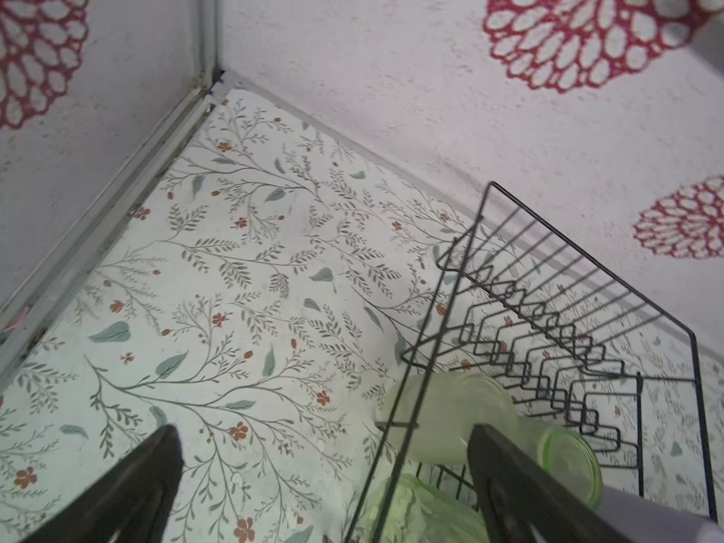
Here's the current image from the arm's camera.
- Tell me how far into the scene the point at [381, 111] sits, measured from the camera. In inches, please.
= 17.9
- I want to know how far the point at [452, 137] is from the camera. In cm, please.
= 46.5
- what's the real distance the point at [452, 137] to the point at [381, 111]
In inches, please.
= 4.4
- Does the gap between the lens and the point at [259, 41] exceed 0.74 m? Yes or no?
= no
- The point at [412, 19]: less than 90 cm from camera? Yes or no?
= yes
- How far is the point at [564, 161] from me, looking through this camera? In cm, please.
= 45.9
